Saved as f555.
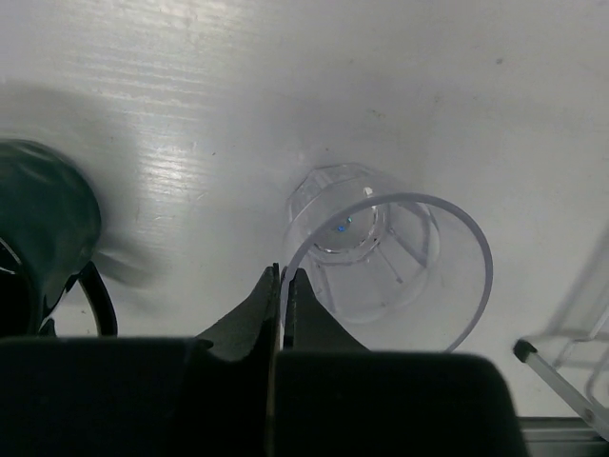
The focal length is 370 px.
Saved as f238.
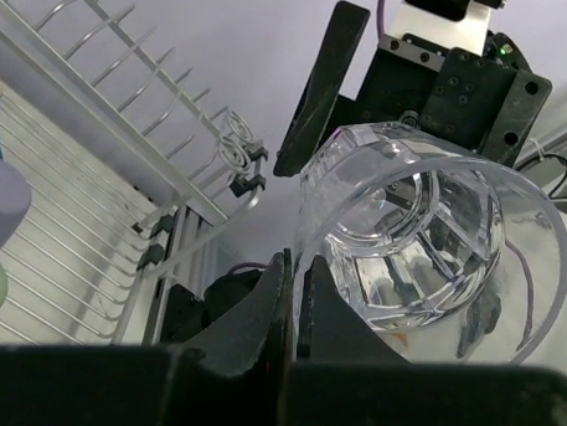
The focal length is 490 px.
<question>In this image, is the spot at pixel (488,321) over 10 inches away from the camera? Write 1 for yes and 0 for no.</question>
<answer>0</answer>
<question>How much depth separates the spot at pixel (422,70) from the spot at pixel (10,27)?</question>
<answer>11.3 inches</answer>
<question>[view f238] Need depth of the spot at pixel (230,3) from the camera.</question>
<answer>26.1 inches</answer>
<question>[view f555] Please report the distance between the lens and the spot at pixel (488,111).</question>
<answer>8.8 inches</answer>
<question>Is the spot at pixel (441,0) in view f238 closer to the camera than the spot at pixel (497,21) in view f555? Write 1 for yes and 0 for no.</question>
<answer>0</answer>
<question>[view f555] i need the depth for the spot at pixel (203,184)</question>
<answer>8.5 inches</answer>
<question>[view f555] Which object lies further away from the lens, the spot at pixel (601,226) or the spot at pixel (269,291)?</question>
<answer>the spot at pixel (601,226)</answer>
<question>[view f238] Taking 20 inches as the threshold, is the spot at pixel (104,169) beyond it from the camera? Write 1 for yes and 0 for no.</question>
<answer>1</answer>
